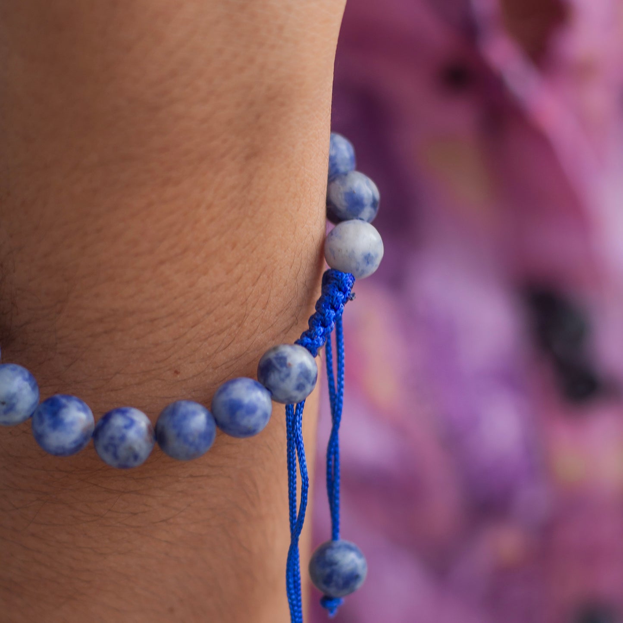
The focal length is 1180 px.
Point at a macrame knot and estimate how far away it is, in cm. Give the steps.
Pixel: (327, 309)
Edges: (309, 351), (344, 273)
Apparent size = sqrt((344 - 309)^2 + (351 - 273)^2) = 85 px
True size ≈ 1.1 cm
Distance from the camera = focal length * true size / apparent size = 1180 * 1.1 / 85 = 15.3 cm
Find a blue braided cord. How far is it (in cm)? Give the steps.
Pixel: (335, 440)
Edges: (330, 615), (340, 316)
Apparent size = sqrt((340 - 330)^2 + (615 - 316)^2) = 299 px
True size ≈ 4.3 cm
Distance from the camera = focal length * true size / apparent size = 1180 * 4.3 / 299 = 17.0 cm
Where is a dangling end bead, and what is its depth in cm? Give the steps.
Pixel: (337, 570)
Edges: (327, 608), (345, 540)
Apparent size = sqrt((345 - 327)^2 + (608 - 540)^2) = 70 px
True size ≈ 1.0 cm
Distance from the camera = focal length * true size / apparent size = 1180 * 1.0 / 70 = 16.9 cm
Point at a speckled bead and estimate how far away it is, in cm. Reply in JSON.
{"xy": [63, 425], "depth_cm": 14.5}
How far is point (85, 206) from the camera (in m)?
0.141
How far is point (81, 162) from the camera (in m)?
0.139
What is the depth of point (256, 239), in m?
0.147
